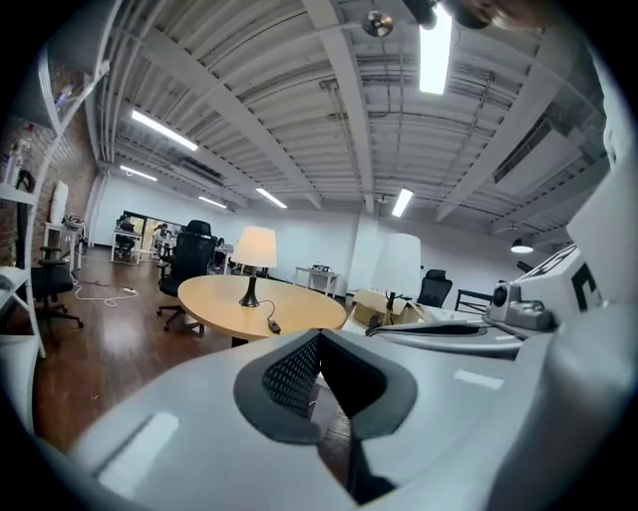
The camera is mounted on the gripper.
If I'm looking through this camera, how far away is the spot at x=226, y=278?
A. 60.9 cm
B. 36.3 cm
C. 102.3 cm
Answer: C
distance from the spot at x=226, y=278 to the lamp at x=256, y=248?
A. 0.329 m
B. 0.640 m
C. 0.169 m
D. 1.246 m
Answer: B
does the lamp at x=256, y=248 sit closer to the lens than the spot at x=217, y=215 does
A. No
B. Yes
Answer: B
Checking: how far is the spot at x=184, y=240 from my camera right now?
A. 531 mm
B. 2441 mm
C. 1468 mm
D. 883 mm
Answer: C
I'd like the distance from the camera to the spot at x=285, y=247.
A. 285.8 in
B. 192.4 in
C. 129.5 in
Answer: B
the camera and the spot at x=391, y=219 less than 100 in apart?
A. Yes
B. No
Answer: B
